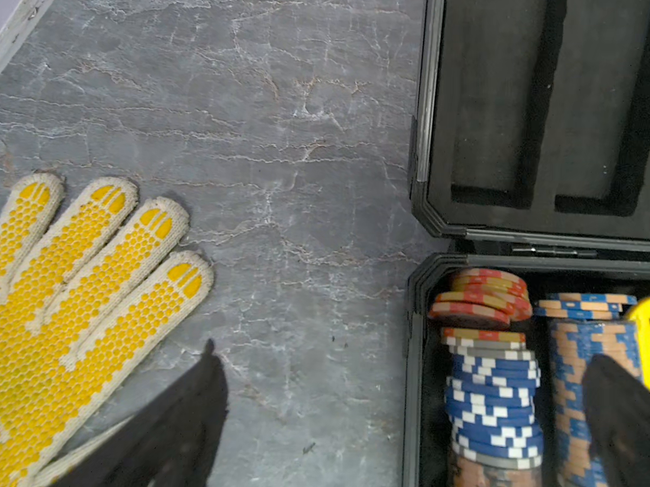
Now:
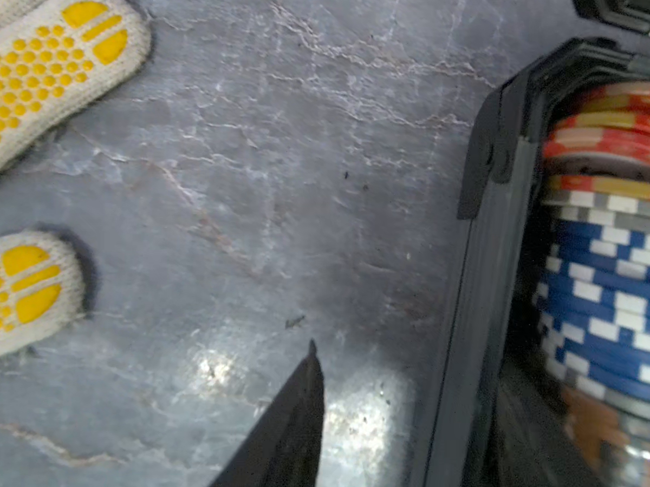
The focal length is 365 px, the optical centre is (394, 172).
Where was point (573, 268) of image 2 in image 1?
[454, 382]
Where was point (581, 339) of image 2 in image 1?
[462, 425]
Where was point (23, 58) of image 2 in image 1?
[146, 304]
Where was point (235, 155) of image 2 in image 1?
[264, 338]
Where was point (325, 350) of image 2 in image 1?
[331, 467]
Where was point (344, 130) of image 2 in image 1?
[329, 309]
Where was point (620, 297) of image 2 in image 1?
[472, 396]
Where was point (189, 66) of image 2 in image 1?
[235, 287]
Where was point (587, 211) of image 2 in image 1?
[456, 347]
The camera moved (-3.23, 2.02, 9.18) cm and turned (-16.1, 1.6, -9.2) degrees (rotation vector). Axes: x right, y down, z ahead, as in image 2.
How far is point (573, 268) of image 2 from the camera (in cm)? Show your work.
In image 1: (454, 382)
Lens distortion: small, but non-square pixels can throw off triangulation
Depth ≈ 8.9 cm
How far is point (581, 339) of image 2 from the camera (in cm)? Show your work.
In image 1: (462, 425)
Lens distortion: small, but non-square pixels can throw off triangulation
Depth ≈ 8.6 cm
